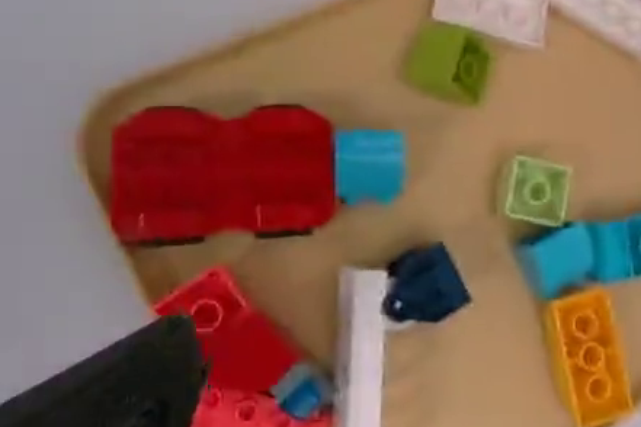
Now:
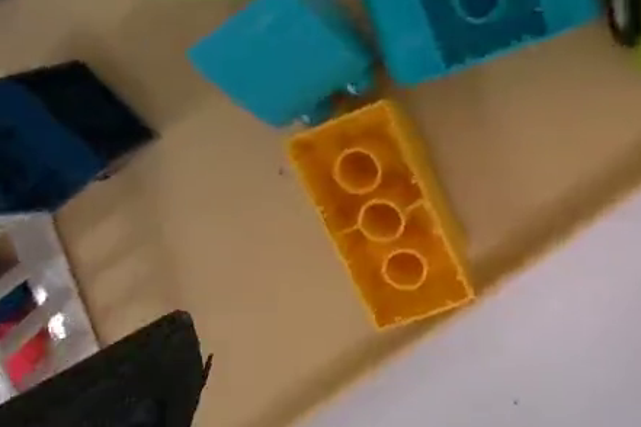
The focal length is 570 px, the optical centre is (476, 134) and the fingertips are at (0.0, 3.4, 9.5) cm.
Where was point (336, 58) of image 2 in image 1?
[586, 263]
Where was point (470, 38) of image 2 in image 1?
out of view
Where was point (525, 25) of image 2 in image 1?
out of view
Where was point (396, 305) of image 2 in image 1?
[591, 412]
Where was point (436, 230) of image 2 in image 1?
[618, 366]
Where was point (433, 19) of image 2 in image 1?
[631, 250]
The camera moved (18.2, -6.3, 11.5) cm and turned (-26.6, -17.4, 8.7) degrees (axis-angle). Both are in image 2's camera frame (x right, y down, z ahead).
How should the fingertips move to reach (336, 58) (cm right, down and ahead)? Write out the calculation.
Match in image 1: (586, 263)
Lens distortion: small
With the camera's turn undone = (586, 263) rotated by (26.6, 17.4, -8.7) degrees = (788, -44)
Disparity in x = 788 − 336 = 452 px
Pixels from centre = 788 − 476 = 312 px
Depth = (focal length × move right − pixels from centre × move ahead) ÷ disparity = (570 × 18.2 − 312 × 11.5) ÷ 452 = (10374 − 3588) ÷ 452 = 6786 ÷ 452 = 15.0 cm
Right of the camera = (x − centre x) × depth ÷ focal length = (336 − 476) × 15.0 ÷ 570 = -3.7 cm
Down from the camera = (y − centre y) × depth ÷ focal length = (58 − 134) × 15.0 ÷ 570 = -2.0 cm
From the fingertips = (right, down, depth) − fingertips = (-3.7, -2.0, 15.0) − (0.0, 3.4, 9.5) = (-3.7, -5.4, 5.5) cm
Between the fingers? no
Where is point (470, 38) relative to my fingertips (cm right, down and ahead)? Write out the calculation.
Match in image 1: out of view, so can't triangulate
Depth by eye ≈ 15.0 cm
Right of the camera = (x − centre x) × depth ÷ focal length = (470 − 476) × 15.0 ÷ 570 = -0.2 cm
Down from the camera = (y − centre y) × depth ÷ focal length = (38 − 134) × 15.0 ÷ 570 = -2.5 cm
From the fingertips = (right, down, depth) − fingertips = (-0.2, -2.5, 15.0) − (0.0, 3.4, 9.5) = (-0.2, -5.9, 5.5) cm
Between the fingers? no
